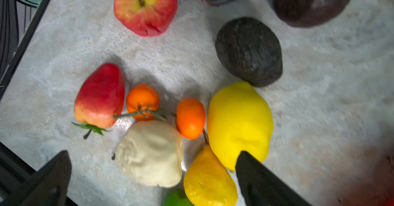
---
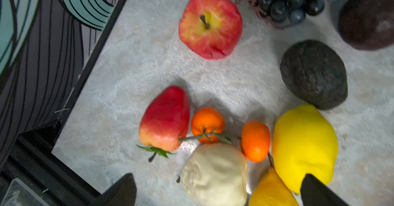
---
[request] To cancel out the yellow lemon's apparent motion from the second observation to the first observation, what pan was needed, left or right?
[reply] left
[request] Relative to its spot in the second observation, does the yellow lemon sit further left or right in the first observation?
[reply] left
